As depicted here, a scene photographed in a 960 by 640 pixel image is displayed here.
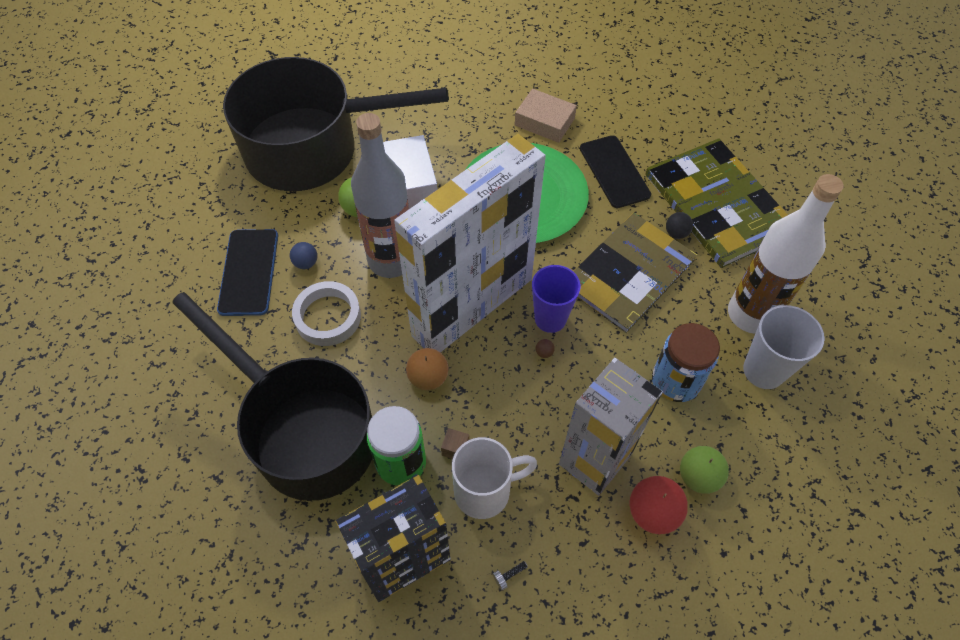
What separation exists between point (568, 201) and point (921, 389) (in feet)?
1.971

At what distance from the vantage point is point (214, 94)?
1.414 m

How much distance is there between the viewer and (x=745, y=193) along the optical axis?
4.193 ft

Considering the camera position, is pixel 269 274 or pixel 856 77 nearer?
pixel 269 274

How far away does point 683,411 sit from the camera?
1.097 meters

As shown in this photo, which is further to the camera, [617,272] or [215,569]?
[617,272]

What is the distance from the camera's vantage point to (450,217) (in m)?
0.912

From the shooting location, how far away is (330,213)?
4.184 feet

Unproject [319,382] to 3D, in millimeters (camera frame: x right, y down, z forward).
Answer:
(-228, 89, 1087)

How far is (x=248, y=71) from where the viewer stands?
1.283 meters

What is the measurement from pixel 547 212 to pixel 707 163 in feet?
0.963

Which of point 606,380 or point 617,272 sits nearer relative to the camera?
point 606,380

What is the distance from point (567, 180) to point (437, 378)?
44.2 cm

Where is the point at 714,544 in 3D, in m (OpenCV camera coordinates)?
(0.307, 0.294, 1.002)

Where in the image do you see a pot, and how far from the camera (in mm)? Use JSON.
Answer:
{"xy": [298, 114], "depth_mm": 1384}

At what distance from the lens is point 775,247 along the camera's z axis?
1.009 m

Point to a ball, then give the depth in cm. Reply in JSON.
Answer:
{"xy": [679, 225], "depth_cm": 121.8}

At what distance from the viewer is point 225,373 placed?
3.691 feet

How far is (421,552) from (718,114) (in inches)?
37.82
